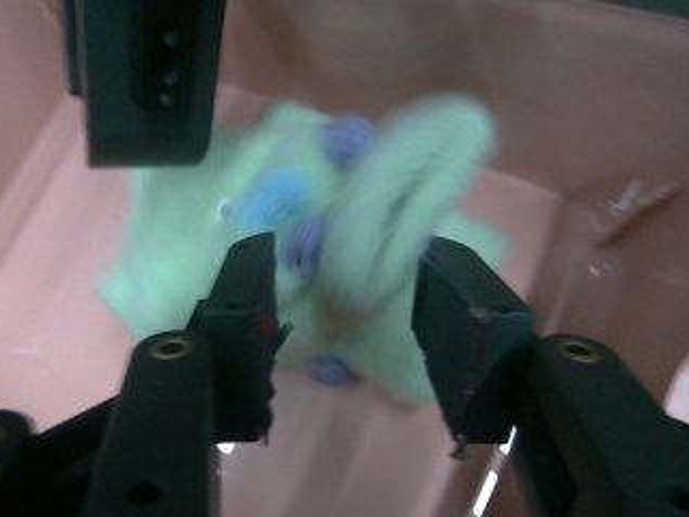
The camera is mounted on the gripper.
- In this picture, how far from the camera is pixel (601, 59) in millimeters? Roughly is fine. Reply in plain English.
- Roughly 111 mm from the viewpoint.
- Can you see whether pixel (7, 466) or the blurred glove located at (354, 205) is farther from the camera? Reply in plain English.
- Looks like the blurred glove located at (354, 205).
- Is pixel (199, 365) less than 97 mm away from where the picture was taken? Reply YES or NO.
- YES.
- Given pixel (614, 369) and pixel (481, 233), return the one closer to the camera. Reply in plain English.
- Pixel (614, 369), by the look of it.
